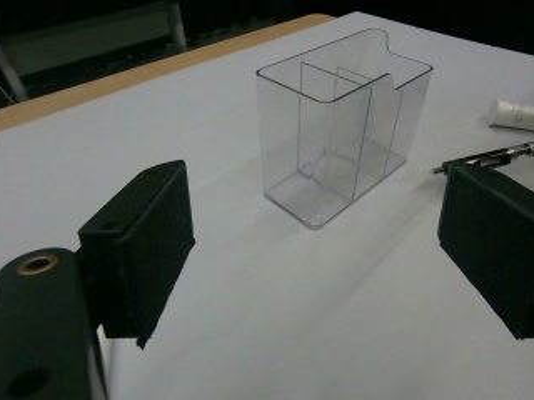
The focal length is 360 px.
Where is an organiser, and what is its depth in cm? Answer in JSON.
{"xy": [341, 125], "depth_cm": 21.6}
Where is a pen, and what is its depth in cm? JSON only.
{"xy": [511, 150], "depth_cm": 28.0}
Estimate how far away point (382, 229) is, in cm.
26.7
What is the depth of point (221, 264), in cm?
24.4
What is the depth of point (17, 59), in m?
1.479
